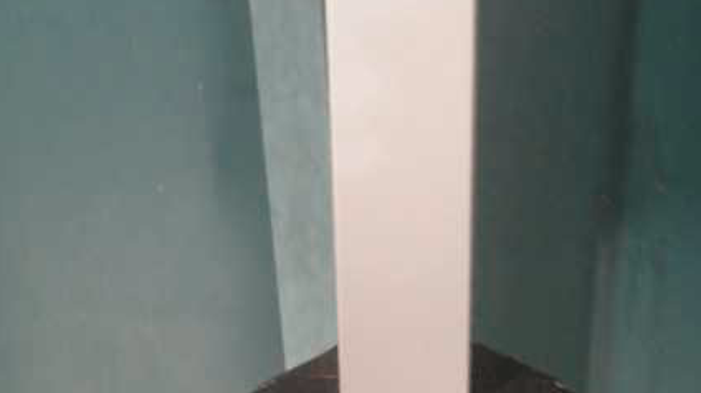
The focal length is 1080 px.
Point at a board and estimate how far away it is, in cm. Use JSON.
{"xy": [399, 151], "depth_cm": 11.0}
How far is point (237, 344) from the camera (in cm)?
19.9
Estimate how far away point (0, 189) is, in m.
0.188
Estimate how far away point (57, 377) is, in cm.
20.3
